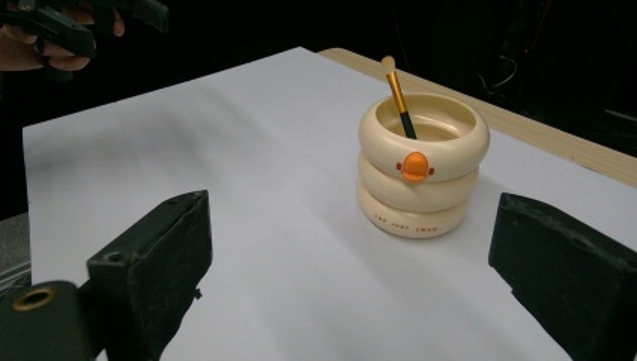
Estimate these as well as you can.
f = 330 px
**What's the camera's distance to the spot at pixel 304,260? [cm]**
28.1 cm.

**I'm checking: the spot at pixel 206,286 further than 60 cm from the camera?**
Nope.

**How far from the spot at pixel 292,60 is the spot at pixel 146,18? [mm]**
322 mm.

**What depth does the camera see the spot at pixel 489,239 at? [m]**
0.287 m.

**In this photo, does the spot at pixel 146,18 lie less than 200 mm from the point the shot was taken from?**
Nope.

